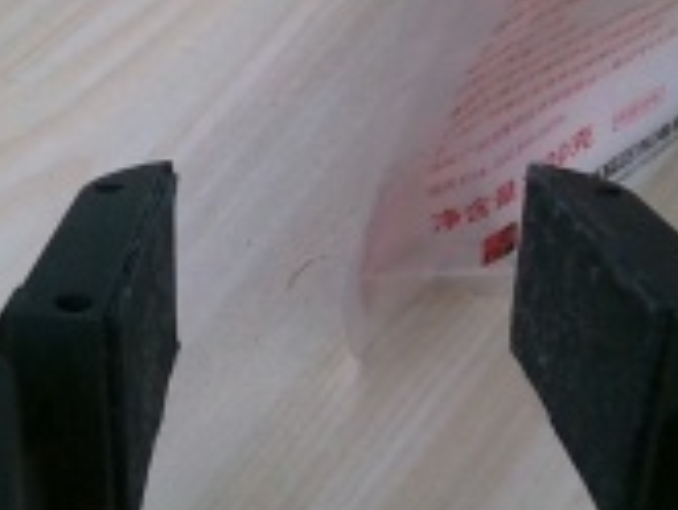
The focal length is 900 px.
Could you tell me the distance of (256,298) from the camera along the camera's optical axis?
19.6cm

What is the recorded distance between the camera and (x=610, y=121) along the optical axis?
0.172m

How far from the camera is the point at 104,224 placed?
0.311ft

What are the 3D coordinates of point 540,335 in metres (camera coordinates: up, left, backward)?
(-0.010, -0.025, -0.112)

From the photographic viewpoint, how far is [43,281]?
0.083 m

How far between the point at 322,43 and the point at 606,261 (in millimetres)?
150

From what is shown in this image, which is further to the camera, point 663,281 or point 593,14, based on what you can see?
point 593,14

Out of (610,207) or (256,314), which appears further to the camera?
(256,314)

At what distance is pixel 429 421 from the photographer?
0.607ft

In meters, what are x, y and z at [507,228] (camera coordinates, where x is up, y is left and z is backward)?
(0.005, -0.032, -0.174)

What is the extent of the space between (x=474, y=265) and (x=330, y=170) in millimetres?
49

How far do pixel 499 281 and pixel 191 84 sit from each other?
0.293ft

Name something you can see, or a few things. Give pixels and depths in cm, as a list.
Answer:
- pouch (593, 10): 14.0 cm

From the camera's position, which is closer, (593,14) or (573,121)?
(593,14)

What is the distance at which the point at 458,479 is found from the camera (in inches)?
7.10

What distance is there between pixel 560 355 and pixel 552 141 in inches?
2.87

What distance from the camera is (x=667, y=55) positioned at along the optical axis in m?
0.167

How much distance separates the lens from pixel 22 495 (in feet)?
0.205
